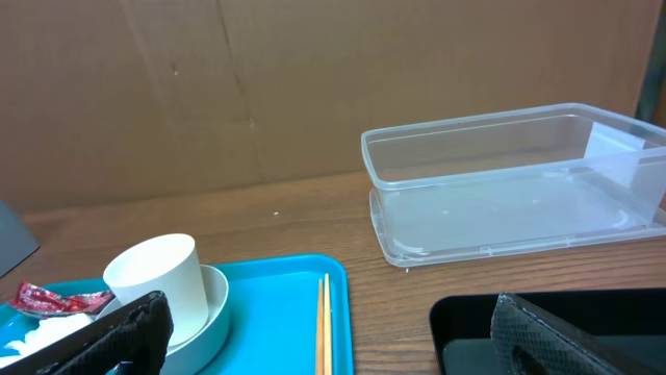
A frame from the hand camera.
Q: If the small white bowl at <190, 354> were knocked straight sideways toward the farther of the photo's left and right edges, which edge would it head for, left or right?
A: right
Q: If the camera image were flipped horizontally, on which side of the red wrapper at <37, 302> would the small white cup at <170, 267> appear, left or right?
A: left
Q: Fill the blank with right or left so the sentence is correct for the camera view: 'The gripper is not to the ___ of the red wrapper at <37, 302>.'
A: left
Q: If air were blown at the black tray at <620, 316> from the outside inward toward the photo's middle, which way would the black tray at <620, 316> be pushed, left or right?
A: left
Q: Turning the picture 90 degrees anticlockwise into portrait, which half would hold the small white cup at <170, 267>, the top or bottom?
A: bottom
